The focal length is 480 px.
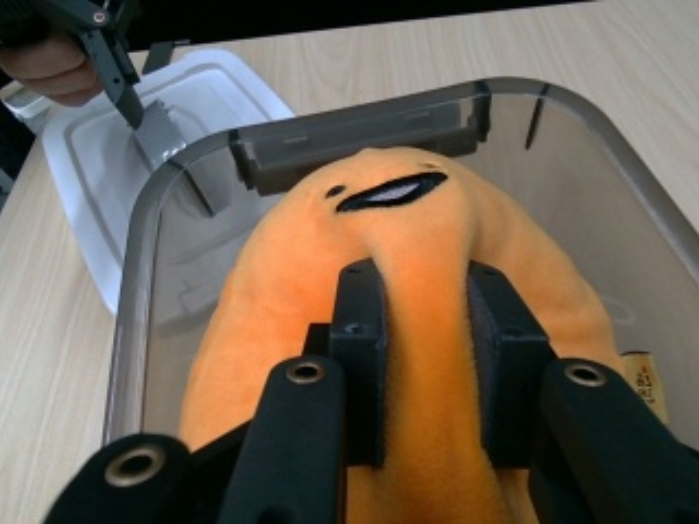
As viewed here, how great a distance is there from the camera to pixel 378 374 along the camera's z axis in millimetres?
75

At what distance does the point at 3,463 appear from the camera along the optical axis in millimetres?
250

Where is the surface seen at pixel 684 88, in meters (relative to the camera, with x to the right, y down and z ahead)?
(0.251, -0.130, 0.341)

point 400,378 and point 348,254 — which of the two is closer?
point 400,378

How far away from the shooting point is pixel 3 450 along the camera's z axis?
0.833 feet

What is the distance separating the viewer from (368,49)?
41.0 centimetres

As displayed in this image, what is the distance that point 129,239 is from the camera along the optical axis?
15.2 centimetres

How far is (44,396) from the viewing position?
0.268 meters

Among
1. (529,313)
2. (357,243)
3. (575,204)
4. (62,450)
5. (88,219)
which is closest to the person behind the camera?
(529,313)

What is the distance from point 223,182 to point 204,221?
1.6 centimetres

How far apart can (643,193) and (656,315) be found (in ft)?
0.131

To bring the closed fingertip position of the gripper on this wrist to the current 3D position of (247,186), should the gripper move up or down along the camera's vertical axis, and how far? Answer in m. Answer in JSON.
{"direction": "up", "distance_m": 0.035}

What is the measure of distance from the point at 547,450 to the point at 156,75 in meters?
0.431

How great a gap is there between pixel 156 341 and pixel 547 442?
10.7 centimetres

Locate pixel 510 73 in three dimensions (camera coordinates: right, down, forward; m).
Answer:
(0.128, -0.151, 0.372)

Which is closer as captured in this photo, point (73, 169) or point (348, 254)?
point (348, 254)

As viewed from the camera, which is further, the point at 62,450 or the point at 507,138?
the point at 62,450

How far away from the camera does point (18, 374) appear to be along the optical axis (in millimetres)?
277

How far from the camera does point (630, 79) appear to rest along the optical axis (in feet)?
1.157

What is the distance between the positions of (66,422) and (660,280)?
0.931 feet

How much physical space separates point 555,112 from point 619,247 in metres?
0.053

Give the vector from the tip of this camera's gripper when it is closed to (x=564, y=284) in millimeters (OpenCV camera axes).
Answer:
(42, -1, 8)

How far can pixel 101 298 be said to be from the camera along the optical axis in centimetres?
28.7

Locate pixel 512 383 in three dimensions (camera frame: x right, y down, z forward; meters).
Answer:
(0.026, 0.020, 0.075)

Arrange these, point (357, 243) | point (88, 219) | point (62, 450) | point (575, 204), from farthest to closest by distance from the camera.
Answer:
1. point (88, 219)
2. point (62, 450)
3. point (575, 204)
4. point (357, 243)

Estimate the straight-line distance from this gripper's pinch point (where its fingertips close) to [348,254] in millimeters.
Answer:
17

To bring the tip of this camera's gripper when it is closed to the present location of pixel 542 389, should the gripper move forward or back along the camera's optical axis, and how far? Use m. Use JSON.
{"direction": "back", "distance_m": 0.043}
